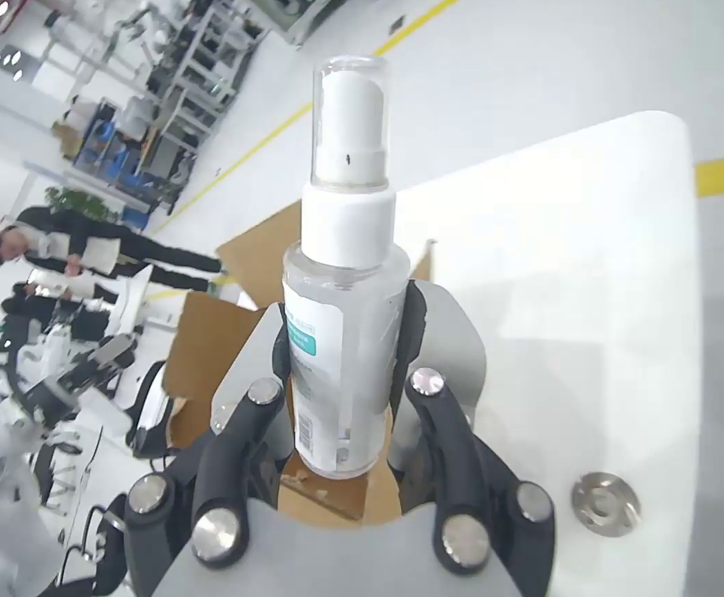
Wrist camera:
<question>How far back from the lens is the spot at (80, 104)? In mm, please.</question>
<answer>4634 mm or so.</answer>
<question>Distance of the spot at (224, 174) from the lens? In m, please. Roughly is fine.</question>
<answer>It's roughly 3.70 m from the lens.</answer>
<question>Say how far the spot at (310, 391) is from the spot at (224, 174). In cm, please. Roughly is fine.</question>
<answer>416 cm</answer>
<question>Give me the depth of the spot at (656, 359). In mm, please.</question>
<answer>Estimated at 304 mm.</answer>
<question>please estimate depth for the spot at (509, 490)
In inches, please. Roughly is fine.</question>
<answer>Close to 3 in.</answer>
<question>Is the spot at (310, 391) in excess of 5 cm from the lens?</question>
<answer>Yes</answer>
